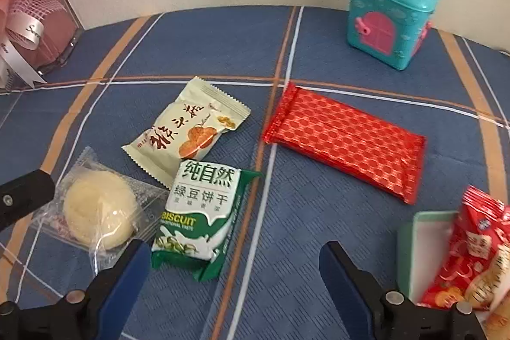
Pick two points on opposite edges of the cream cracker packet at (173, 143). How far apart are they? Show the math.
True size ≈ 8.9 cm
Opposite edges: (145, 172), (225, 92)
Size in the image = √((225 - 145)² + (172 - 92)²) = 113 px
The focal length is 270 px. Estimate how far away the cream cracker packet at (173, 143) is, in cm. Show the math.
Depth = focal length × true size / size in the image = 270 × 8.9 / 113 = 21.3 cm
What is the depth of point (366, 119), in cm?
18.0
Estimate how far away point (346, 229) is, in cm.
15.8
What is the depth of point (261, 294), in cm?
15.1
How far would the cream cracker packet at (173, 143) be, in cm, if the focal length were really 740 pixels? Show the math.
Depth = focal length × true size / size in the image = 740 × 8.9 / 113 = 58.3 cm
